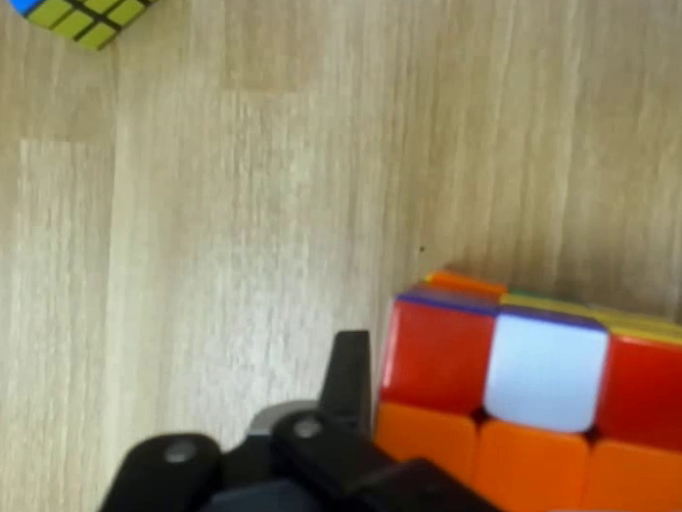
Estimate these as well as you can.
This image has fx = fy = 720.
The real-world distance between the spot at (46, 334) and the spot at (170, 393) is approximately 4cm.
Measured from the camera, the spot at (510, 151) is 16cm away.
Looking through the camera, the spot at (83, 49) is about 19cm away.
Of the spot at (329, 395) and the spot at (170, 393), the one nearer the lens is the spot at (329, 395).
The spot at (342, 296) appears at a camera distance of 17cm.
